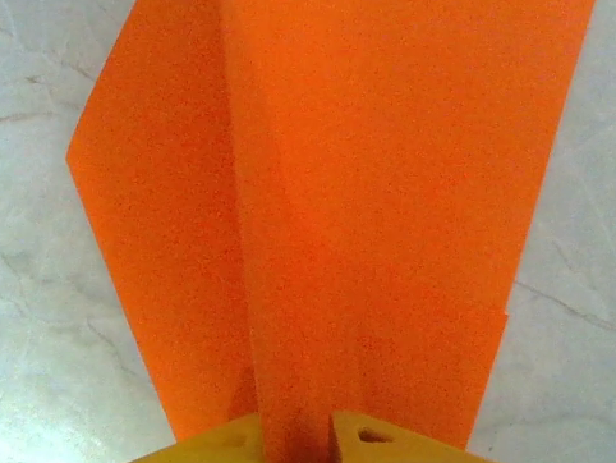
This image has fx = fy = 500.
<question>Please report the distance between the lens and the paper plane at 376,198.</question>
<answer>10.3 cm</answer>
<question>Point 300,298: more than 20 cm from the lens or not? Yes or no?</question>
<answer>No</answer>
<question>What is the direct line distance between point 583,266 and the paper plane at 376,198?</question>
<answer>4.5 cm</answer>
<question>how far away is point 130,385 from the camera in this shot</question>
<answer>9.8 cm</answer>
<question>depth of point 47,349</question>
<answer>10.0 cm</answer>
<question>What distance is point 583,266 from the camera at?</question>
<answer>10.4 cm</answer>
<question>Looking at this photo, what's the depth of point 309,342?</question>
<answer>9.5 cm</answer>
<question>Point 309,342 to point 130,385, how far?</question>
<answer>3.7 cm</answer>
